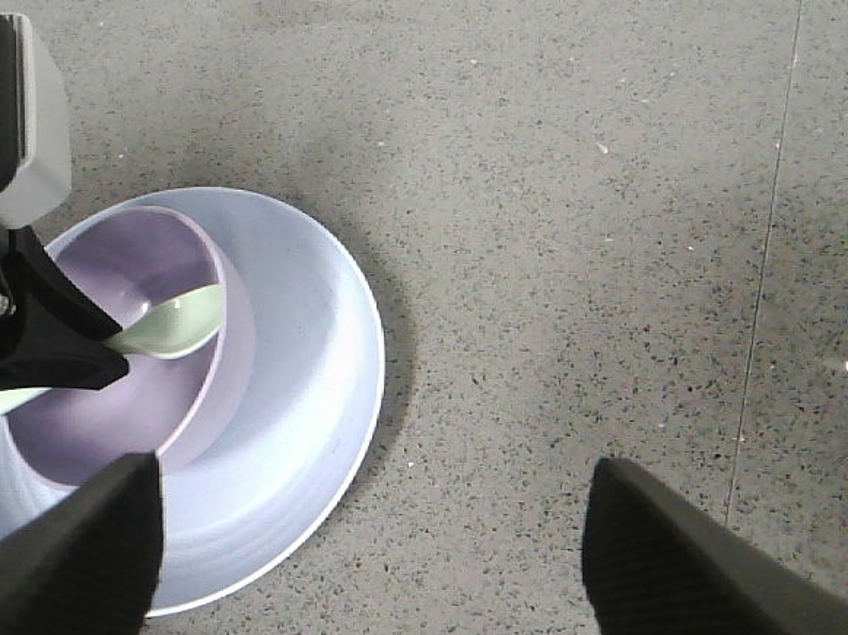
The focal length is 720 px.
Question: Forward distance along the gripper's axis, fingertips to the spoon? Tell me briefly.
Answer: Roughly 9 inches ahead of the tips.

Question: if the hand moves 10 inches straight ahead, does it still fall short of the plate
Answer yes or no.
Answer: No

Question: Say whether the arm needs to shift left or right to align with the plate. Tell me briefly.
Answer: I'd say left.

Question: Determine the left-right offset of the bowl at (x=139, y=256) from the fingertips. Tell me briefly.
Answer: Looks like 5 inches left.

